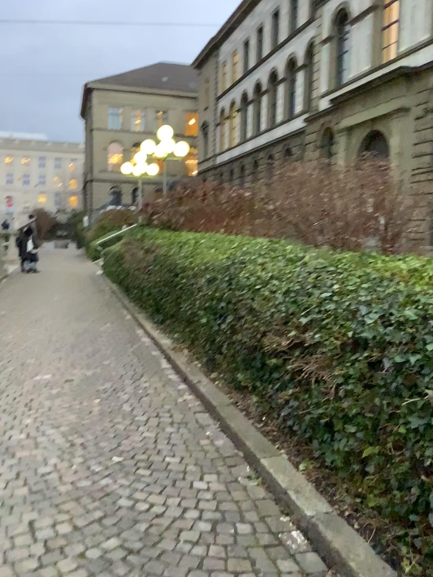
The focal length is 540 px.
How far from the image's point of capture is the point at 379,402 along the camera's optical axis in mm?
2649

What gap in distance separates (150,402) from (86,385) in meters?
0.73

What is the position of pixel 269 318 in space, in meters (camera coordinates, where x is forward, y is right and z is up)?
(4.22, 0.42, -0.24)

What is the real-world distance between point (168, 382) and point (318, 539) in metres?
2.62

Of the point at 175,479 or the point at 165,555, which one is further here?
the point at 175,479

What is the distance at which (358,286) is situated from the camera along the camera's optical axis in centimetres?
331

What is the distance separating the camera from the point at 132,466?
3315 millimetres

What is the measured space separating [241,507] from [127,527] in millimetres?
607

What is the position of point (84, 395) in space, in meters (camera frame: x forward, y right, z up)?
(4.58, -1.13, -0.91)

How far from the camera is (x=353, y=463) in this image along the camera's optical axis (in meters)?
2.80

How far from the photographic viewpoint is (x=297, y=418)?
3.44 m

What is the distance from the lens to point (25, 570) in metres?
2.30

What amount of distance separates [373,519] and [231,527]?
680mm

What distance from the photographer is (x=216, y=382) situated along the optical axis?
4773 millimetres

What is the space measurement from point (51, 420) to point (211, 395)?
1310 mm

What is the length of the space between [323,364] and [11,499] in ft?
6.37

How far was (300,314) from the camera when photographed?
3670mm

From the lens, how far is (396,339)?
266 cm

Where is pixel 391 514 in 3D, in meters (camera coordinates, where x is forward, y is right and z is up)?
(2.41, 0.78, -1.01)
